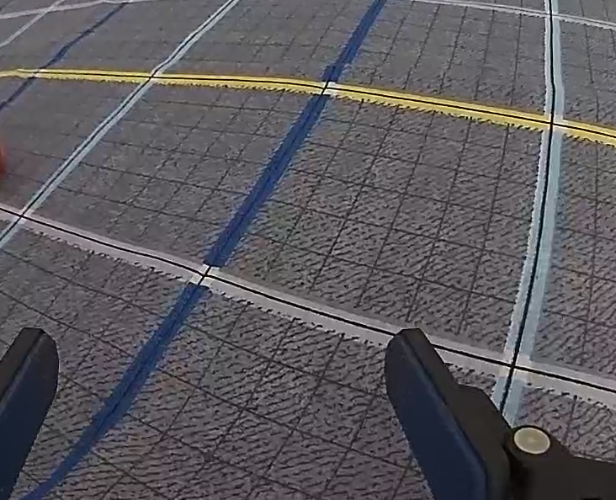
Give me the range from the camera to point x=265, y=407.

approx. 14.2cm

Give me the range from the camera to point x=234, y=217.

approx. 19.1cm

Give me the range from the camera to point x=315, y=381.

approx. 14.5cm

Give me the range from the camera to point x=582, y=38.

approx. 23.4cm

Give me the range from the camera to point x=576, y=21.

approx. 24.6cm

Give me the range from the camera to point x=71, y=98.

approx. 27.1cm

